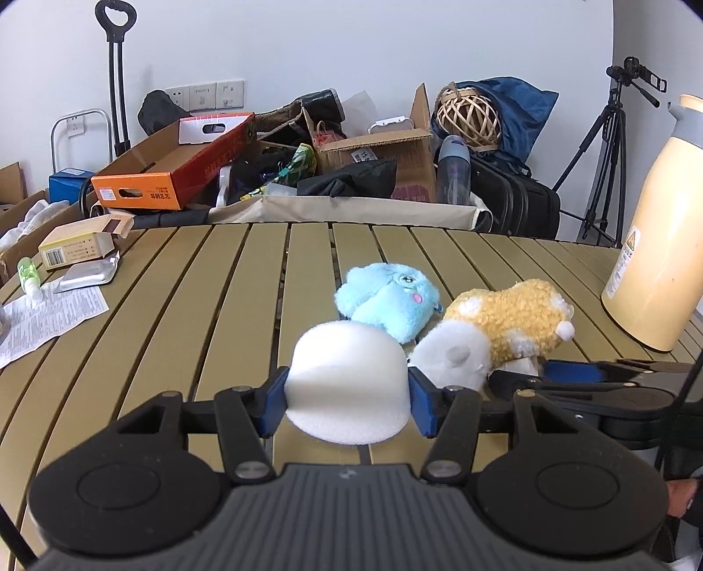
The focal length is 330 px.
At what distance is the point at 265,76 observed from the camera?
2.629 ft

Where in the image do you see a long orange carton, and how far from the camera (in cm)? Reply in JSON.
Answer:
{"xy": [175, 171], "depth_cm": 45.0}

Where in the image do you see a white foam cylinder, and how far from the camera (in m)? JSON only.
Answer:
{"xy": [346, 387], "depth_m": 0.125}

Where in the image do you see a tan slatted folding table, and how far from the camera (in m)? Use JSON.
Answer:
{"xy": [229, 307], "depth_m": 0.306}

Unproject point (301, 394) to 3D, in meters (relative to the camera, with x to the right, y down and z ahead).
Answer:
(-0.020, 0.041, 0.128)

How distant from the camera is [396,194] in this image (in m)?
0.63

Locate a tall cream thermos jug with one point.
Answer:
[654, 245]

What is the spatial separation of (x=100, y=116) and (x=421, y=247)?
3.666ft

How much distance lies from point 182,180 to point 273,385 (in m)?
0.49

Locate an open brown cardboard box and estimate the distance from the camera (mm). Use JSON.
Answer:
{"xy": [410, 159], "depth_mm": 610}

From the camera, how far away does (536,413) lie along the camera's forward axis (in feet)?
0.27

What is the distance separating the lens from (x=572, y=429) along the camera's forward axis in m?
0.07

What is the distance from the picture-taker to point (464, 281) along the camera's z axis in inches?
14.79

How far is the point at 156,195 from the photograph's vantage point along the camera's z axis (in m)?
0.47

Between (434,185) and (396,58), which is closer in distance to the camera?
(434,185)

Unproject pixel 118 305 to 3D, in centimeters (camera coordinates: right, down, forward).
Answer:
(-25.3, 1.3, 29.6)

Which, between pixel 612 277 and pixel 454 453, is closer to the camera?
pixel 454 453

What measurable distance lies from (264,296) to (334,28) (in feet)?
2.90

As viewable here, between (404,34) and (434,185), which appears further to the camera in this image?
(404,34)

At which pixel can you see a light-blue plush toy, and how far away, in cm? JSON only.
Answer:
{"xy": [387, 302], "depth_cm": 26.9}

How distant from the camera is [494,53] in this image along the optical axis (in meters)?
0.78

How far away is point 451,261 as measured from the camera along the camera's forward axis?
0.42 meters

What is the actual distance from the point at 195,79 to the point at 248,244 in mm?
764
